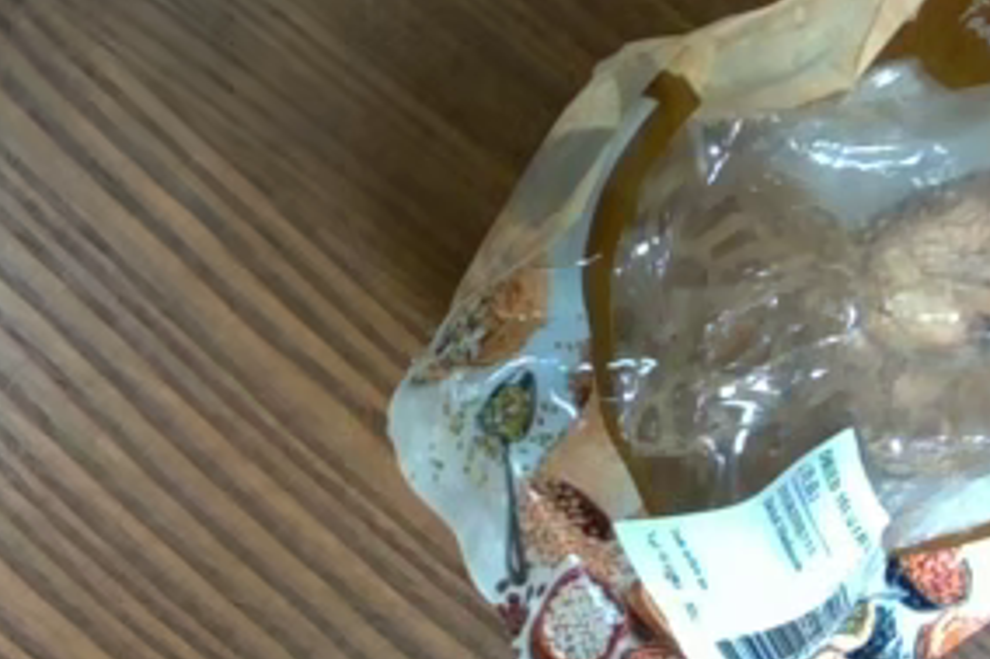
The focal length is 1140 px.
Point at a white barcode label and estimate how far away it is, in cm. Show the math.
Position in the image: (758, 570)
Opposite edges: (662, 615), (882, 526)
Span in pixels = sqrt((882 - 662)^2 + (615 - 526)^2) = 237 px
Actual span ≈ 3.7 cm
Distance = focal length * actual span / span in pixels = 1140 * 3.7 / 237 = 17.8 cm
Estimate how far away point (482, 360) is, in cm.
16.4
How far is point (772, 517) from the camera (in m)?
0.17
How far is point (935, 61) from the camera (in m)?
0.17
